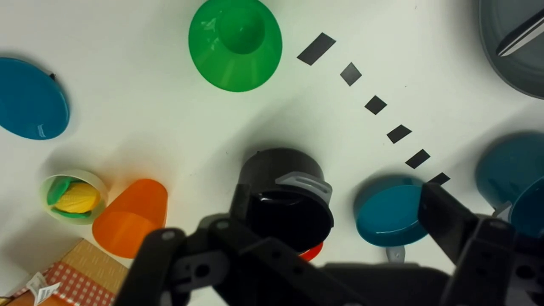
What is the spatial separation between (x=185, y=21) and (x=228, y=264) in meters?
0.279

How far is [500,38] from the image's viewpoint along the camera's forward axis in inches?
12.33

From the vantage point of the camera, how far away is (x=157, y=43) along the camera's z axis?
0.324 meters

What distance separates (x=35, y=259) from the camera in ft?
1.587

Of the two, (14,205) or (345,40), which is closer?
(345,40)

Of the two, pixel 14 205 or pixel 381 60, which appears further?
pixel 14 205

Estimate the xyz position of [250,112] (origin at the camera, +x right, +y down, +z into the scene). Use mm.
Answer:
(-27, -48, 365)

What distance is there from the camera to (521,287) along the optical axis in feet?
0.382

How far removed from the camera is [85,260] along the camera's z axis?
450 millimetres

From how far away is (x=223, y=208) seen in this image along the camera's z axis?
44.0 centimetres

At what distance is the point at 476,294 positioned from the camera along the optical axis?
73 millimetres

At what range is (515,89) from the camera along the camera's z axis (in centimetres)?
32.9

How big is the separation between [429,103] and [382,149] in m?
0.075

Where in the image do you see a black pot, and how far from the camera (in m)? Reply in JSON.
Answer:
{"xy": [276, 163], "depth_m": 0.343}

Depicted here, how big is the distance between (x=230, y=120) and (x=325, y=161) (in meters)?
0.131

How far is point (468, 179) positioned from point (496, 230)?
35.7 cm

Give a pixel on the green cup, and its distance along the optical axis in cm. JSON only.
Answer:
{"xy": [235, 59], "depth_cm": 25.6}

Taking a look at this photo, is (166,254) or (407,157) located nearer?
(166,254)

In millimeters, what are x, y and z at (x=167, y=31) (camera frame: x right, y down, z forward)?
(-107, -125, 318)
